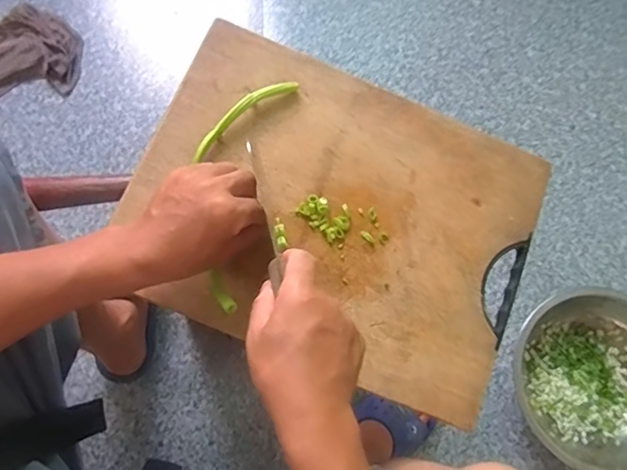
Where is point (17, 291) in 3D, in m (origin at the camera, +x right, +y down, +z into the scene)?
(-0.205, 0.039, 0.361)

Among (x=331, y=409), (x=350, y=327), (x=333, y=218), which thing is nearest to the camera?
(x=331, y=409)

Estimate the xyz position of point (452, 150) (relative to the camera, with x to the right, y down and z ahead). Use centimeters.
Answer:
(14.8, -9.0, 56.2)

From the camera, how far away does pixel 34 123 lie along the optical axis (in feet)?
3.087

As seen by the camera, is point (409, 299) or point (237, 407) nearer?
point (409, 299)

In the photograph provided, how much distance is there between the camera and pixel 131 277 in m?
0.404

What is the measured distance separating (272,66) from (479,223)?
0.270 meters

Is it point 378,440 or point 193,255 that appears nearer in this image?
point 193,255

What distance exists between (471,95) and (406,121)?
51.0 centimetres

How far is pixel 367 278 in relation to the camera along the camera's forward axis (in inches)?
20.44

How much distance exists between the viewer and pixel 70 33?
0.998m

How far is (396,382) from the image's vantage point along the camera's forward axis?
50.2 centimetres

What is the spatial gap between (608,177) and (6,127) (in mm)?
1094

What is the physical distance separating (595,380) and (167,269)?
750 millimetres

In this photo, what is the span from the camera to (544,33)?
104.4 centimetres

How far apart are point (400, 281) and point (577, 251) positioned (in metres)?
0.554

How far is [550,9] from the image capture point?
105.8 cm

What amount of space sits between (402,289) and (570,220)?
567mm

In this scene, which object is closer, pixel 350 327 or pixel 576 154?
pixel 350 327

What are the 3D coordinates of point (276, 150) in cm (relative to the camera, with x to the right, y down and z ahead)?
(-3.7, -8.5, 52.9)

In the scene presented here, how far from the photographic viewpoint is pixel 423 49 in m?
1.027

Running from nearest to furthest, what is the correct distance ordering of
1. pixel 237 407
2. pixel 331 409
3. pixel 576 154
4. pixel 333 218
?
1. pixel 331 409
2. pixel 333 218
3. pixel 237 407
4. pixel 576 154

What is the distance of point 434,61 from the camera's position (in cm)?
102.1
